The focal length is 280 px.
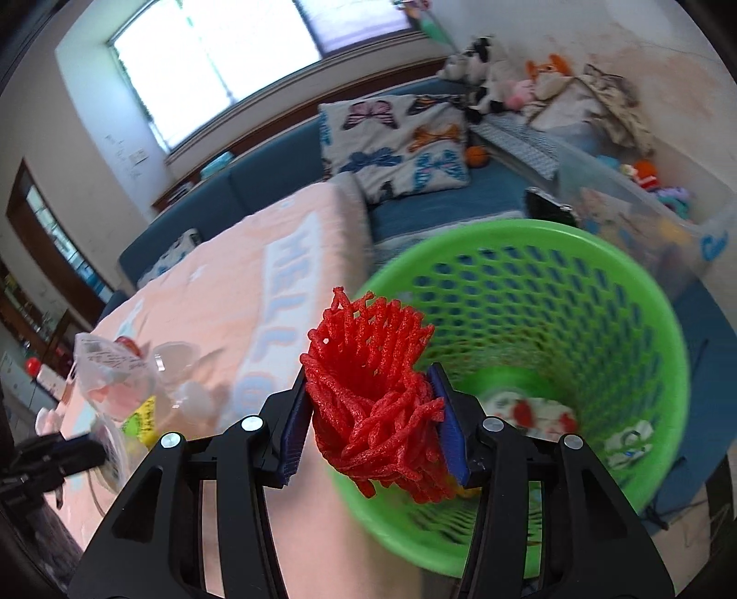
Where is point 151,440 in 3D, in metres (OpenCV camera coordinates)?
(-0.205, 0.134, 0.178)

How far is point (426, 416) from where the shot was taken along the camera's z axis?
9.0 centimetres

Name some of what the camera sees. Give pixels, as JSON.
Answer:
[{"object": "green mesh basket", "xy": [599, 295]}, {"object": "red foam net", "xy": [378, 392]}]

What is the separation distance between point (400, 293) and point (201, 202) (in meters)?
1.372

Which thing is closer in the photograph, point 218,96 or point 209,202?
point 209,202

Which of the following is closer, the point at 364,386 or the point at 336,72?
the point at 364,386

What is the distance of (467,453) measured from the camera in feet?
0.222

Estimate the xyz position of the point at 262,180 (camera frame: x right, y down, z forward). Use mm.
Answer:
(-501, -532, 1154)

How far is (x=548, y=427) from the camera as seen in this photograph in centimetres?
25.0

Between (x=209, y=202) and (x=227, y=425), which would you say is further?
(x=209, y=202)

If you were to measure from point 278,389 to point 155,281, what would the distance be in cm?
58.9

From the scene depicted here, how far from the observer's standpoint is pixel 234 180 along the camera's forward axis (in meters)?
1.144

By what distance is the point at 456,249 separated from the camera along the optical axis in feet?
0.817

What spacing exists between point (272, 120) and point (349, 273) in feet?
4.767

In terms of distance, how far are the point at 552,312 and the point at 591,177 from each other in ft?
1.253

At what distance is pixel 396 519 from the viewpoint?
123mm

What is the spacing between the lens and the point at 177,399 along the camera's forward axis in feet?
0.662

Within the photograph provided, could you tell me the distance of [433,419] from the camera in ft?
0.298
